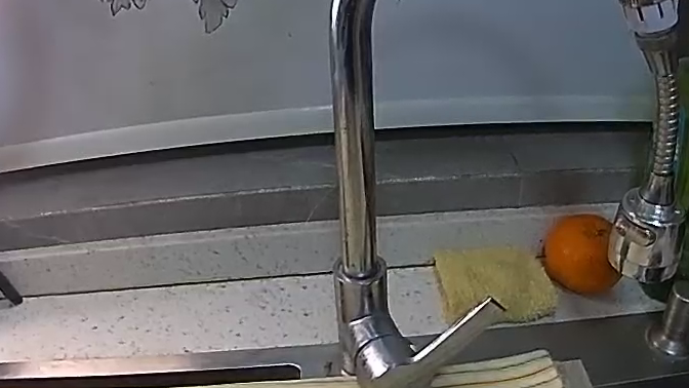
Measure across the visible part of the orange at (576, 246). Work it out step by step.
Actual span: about 7.2 cm
Endpoints: (572, 213), (583, 296)
Span in the image = sqrt((583 - 572)^2 + (296 - 213)^2) = 84 px
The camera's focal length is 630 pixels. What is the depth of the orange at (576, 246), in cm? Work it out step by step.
Distance from the camera = focal length * actual span / span in the image = 630 * 7.2 / 84 = 54.0 cm
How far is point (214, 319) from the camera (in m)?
0.543
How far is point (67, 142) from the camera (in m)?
0.562
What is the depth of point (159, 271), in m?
0.574
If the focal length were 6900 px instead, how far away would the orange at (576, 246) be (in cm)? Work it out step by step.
Distance from the camera = focal length * actual span / span in the image = 6900 * 7.2 / 84 = 591.4 cm
